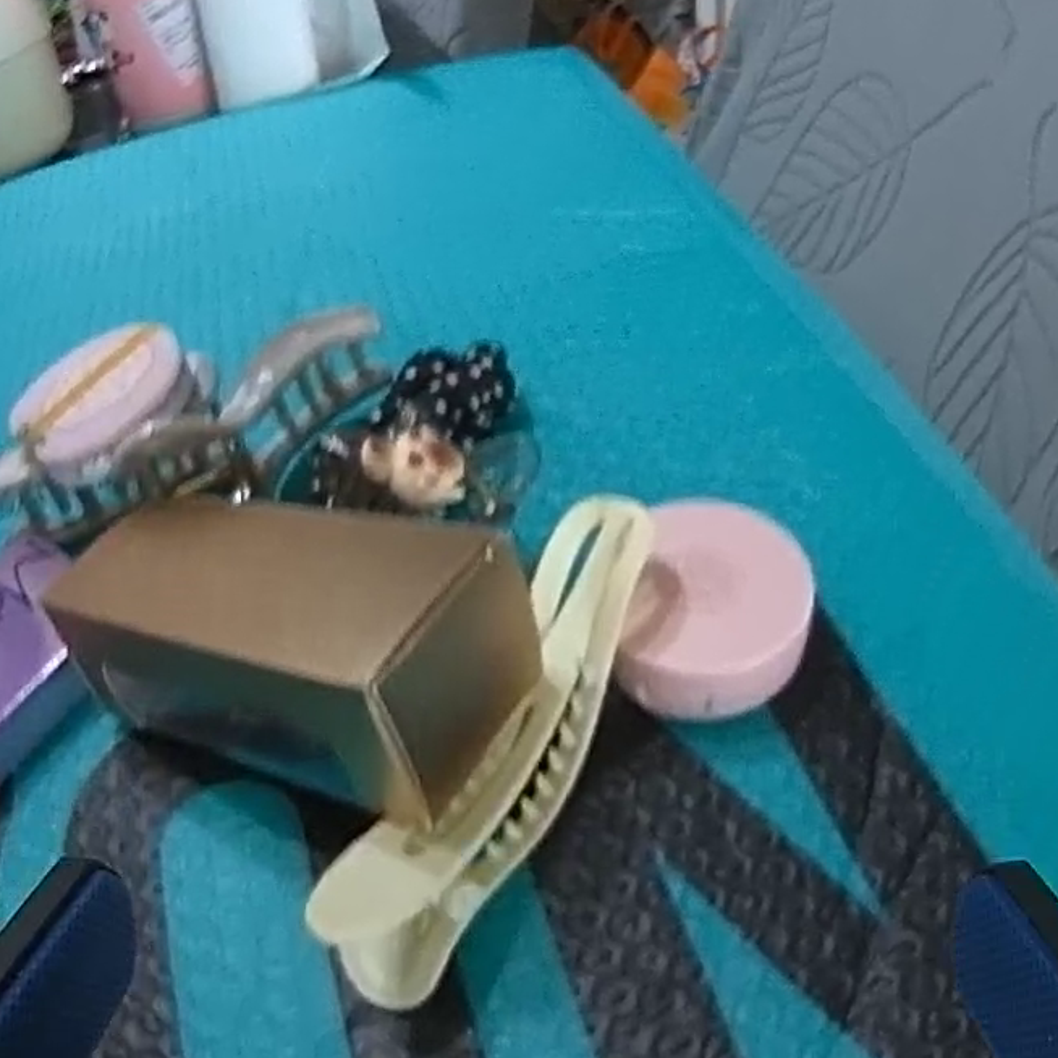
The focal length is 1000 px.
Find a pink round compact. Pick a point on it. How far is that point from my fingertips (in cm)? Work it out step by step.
Where the fingertips would meet: at (552, 846), depth ≈ 12.9 cm
Pink round compact: at (722, 610), depth ≈ 20.9 cm
Ahead = object depth − fingertip depth = 20.9 − 12.9 = 8.0 cm
Right of the fingertips ≈ 3.7 cm
Down from the fingertips ≈ -2.8 cm
Total distance = √(ahead² + right² + down²) = √(8.0² + 3.7² + (-2.8)²) = 9.2 cm
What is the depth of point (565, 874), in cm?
19.3
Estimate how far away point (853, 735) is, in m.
0.208
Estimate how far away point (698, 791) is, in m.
0.204
